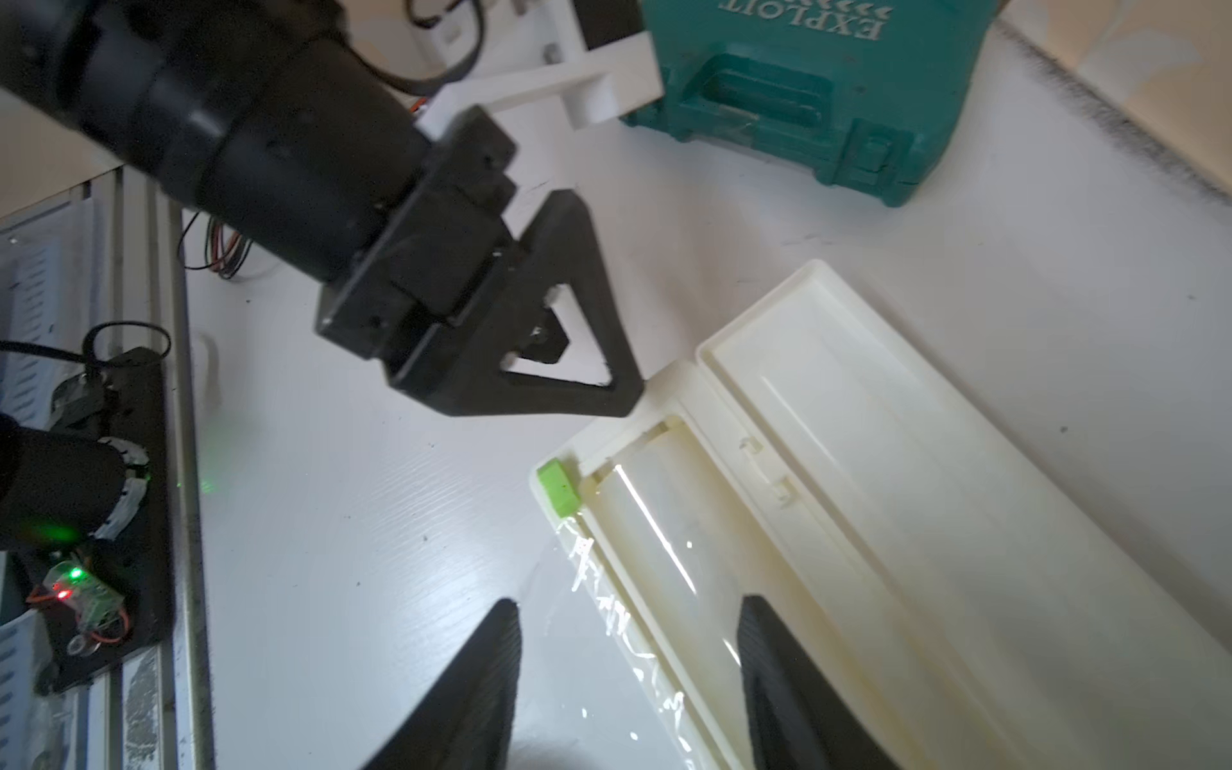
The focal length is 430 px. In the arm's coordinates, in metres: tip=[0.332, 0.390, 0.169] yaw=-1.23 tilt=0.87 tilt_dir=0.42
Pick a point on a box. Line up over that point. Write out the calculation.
Box: pixel (867, 412)
Where the gripper would land: (643, 603)
Gap right in the picture ≈ 0.110 m
Gap up in the picture ≈ 0.080 m
Picture right, in the arm's axes = (cos(yaw), sin(yaw)) = (cos(-1.23), sin(-1.23)) = (0.334, -0.942)
Picture up, in the arm's axes = (-sin(yaw), cos(yaw)) = (0.942, 0.334)
Move = gap right × picture right + gap up × picture up = 0.110 × (0.334, -0.942) + 0.080 × (0.942, 0.334) = (0.112, -0.077) m
Target = tip + move = (0.332, 0.390) + (0.112, -0.077) = (0.444, 0.313) m
Distance to move = √(0.112² + (-0.077)²) = 0.136 m
Lined up before the move (within 0.02 m)? 0.136 ≥ 0.02, so no
